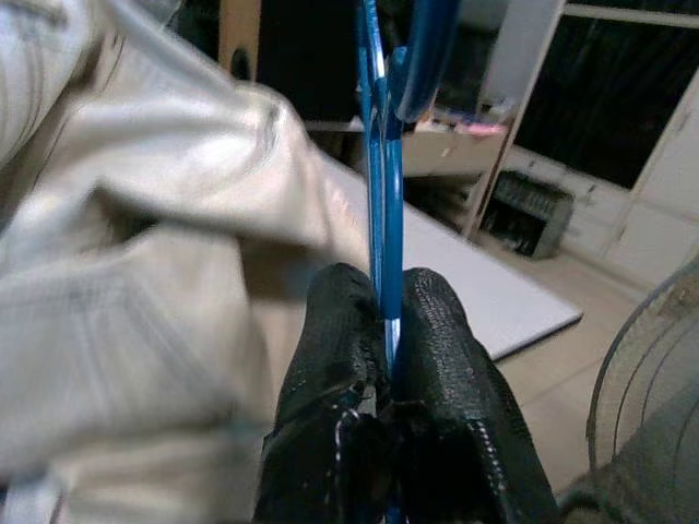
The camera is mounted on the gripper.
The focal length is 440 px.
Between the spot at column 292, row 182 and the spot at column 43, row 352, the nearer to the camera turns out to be the spot at column 43, row 352.
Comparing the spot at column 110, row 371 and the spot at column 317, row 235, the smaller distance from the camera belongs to the spot at column 110, row 371.
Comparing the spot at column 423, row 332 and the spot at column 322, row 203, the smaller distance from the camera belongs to the spot at column 423, row 332.
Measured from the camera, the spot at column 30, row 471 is 17.1 cm away.
